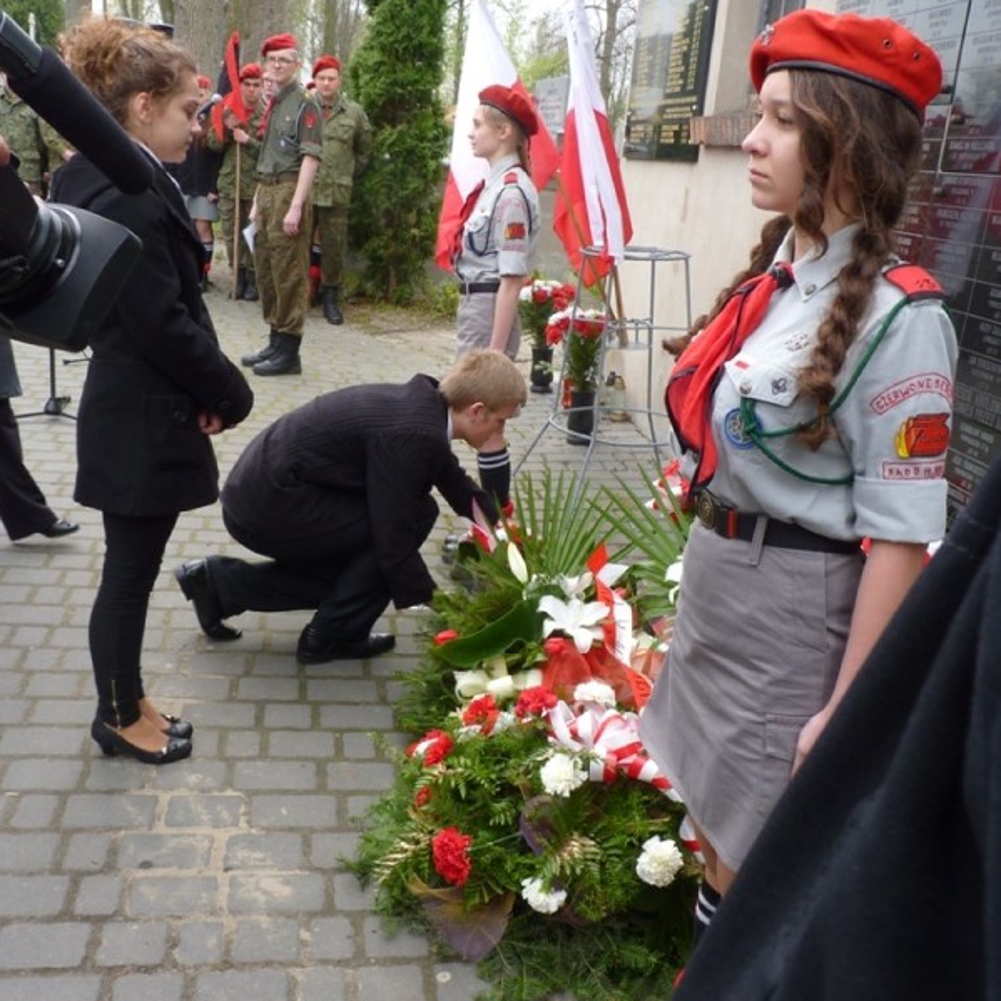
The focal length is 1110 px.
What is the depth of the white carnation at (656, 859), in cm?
246.3
